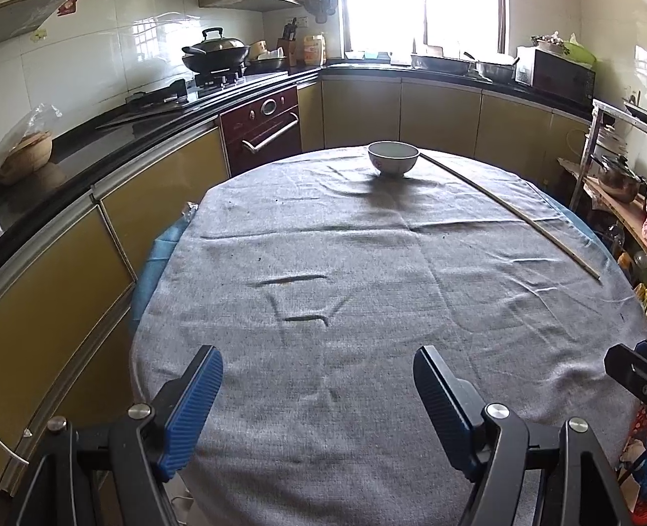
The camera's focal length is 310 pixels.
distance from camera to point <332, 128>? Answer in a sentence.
The range from the camera to point <332, 128> is 160.0 cm.
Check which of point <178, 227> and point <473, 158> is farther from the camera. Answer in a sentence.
When point <178, 227> and point <473, 158> are compared by camera distance, the farther is point <473, 158>.
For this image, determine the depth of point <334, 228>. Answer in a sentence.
The photo places point <334, 228> at a depth of 49.8 cm.
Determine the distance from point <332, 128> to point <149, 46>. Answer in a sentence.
The vector from point <332, 128> to point <149, 46> has a length of 106.3 cm.
